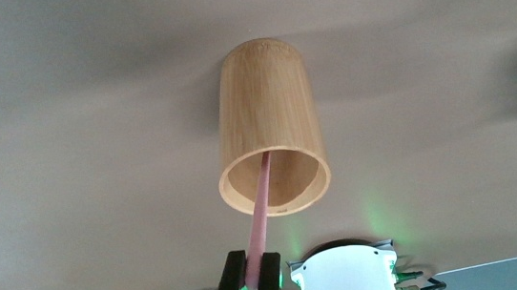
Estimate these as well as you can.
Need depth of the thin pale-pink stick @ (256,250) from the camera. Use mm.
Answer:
163 mm
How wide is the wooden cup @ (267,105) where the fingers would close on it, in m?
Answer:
0.074 m
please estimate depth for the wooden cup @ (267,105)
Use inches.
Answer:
10.2 in
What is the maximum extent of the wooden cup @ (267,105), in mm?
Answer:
146 mm
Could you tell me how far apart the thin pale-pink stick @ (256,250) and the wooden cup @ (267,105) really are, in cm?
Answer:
12.1 cm
